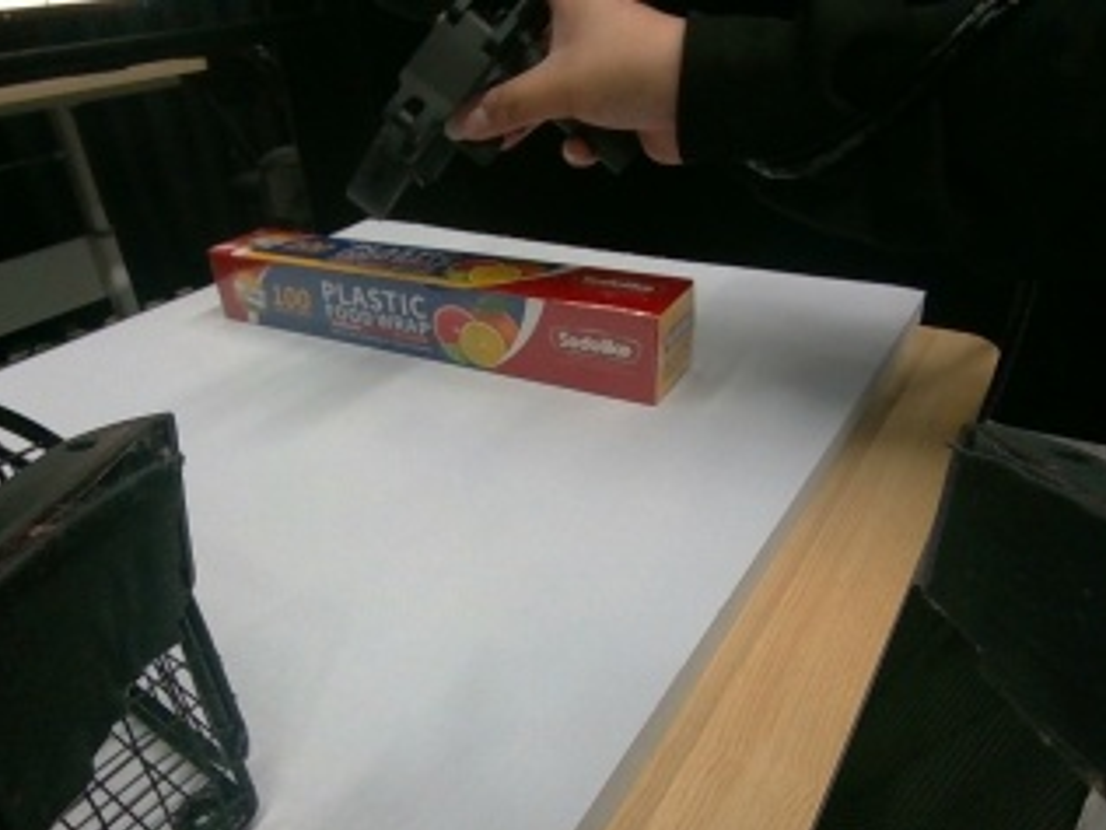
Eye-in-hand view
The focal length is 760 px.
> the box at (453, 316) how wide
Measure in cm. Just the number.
6.4
